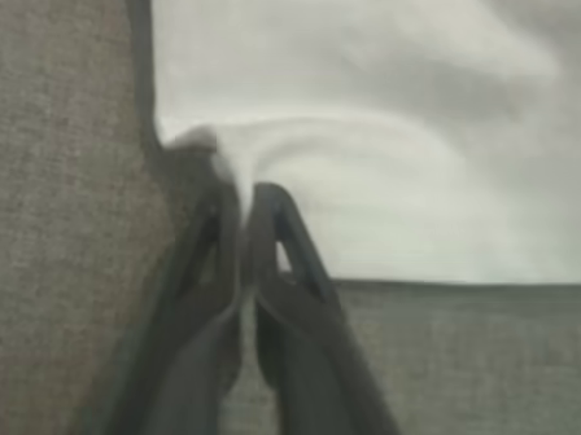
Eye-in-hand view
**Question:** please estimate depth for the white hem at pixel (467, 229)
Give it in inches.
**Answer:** 5.2 inches

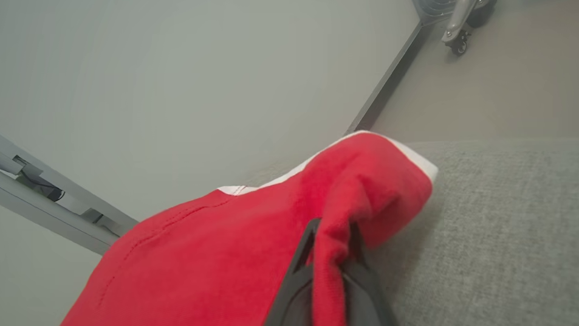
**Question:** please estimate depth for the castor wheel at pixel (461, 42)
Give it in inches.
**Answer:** 33.5 inches

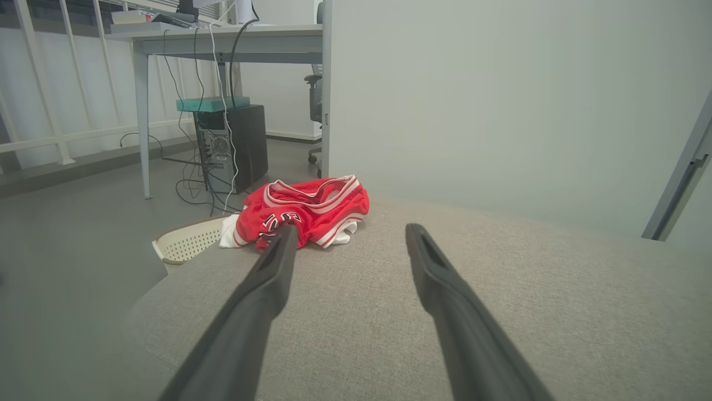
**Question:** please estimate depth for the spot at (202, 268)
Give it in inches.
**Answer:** 14.3 inches

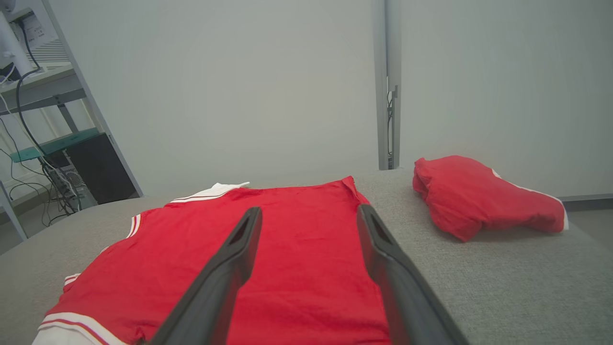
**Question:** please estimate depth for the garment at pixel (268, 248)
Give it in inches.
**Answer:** 12.3 inches

